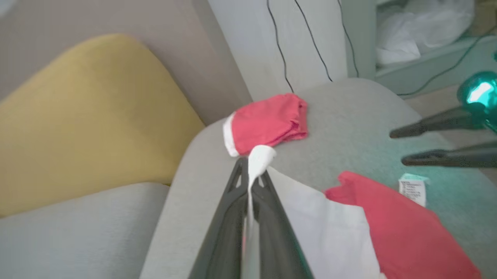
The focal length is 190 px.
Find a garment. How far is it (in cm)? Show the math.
Position in the image: (268, 122)
Opposite edges: (223, 135), (306, 112)
Size in the image = √((306 − 223)² + (135 − 112)²) = 86 px
Actual size ≈ 17.3 cm
Depth = focal length × actual size / size in the image = 190 × 17.3 / 86 = 38.2 cm
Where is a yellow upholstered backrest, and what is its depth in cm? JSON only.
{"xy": [101, 123], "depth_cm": 47.4}
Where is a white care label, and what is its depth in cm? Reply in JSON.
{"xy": [411, 187], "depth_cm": 20.8}
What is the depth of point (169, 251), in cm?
29.6
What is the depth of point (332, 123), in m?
0.355
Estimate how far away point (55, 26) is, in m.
0.589
